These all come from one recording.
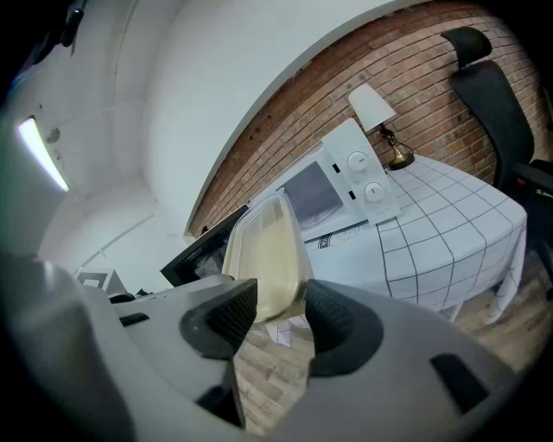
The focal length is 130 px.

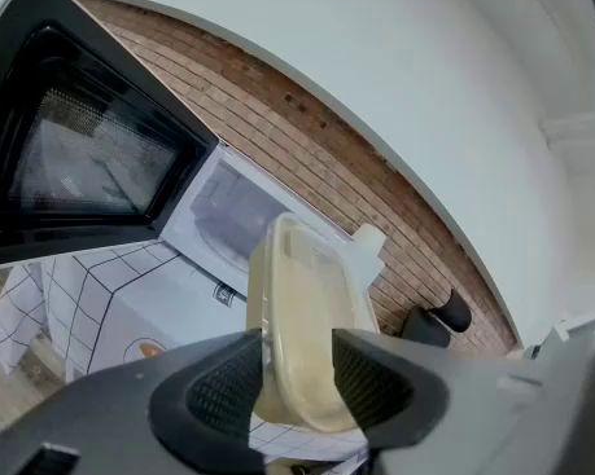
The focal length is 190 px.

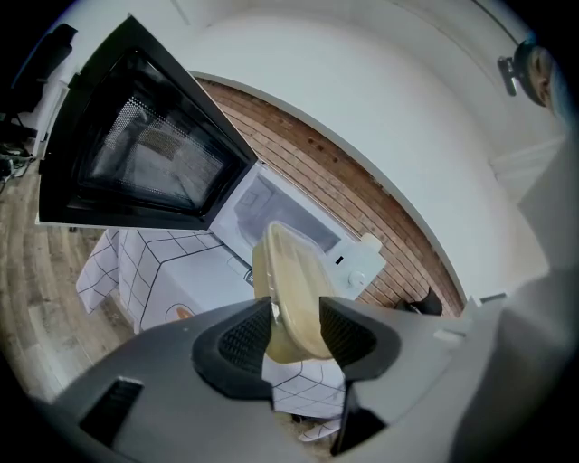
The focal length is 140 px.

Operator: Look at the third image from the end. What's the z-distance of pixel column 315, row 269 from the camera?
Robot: 0.336 meters
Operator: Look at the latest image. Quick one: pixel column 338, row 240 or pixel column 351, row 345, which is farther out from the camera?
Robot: pixel column 338, row 240
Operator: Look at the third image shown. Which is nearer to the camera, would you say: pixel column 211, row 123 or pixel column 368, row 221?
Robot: pixel column 211, row 123
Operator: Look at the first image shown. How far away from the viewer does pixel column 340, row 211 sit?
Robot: 0.392 meters
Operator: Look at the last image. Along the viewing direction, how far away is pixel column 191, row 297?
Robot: 0.180 meters
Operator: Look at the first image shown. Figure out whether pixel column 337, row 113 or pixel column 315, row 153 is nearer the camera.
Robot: pixel column 315, row 153
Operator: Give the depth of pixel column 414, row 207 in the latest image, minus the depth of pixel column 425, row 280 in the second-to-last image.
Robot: -0.389 meters
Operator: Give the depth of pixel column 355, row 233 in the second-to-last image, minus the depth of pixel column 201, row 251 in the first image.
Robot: 0.447 meters
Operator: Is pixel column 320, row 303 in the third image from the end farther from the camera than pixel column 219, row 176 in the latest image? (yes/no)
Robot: no
